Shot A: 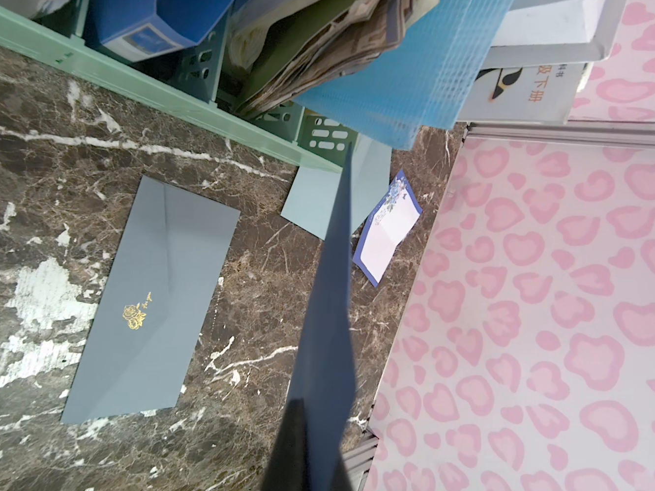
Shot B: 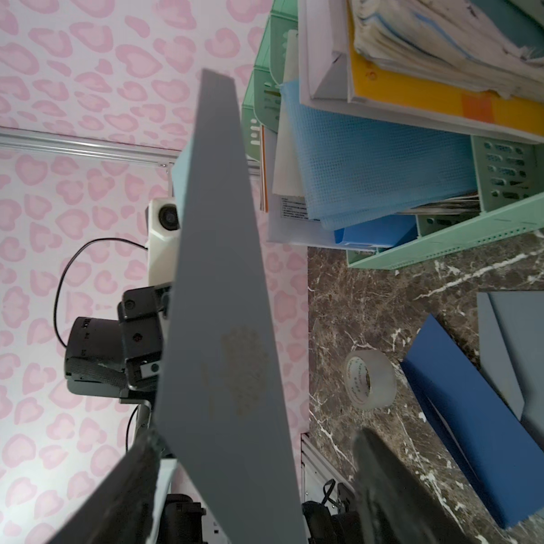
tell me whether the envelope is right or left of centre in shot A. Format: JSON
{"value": "left"}
